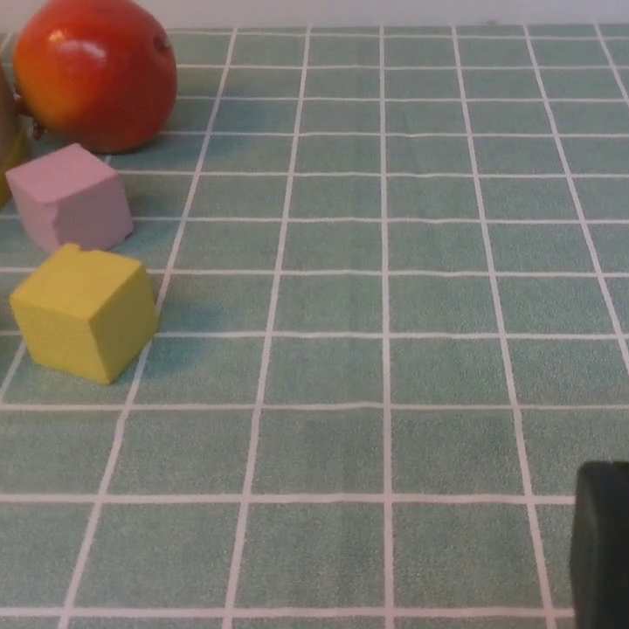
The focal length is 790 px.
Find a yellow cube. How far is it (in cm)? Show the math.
Position in the image: (85, 311)
Endpoints: (13, 291), (155, 331)
Apparent size = √((155 - 13)² + (331 - 291)²) = 148 px
Actual size ≈ 5.4 cm
Distance from the camera = focal length · actual size / apparent size = 790 · 5.4 / 148 = 28.8 cm
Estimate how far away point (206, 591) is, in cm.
24.6
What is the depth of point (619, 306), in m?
0.341
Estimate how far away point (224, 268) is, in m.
0.360
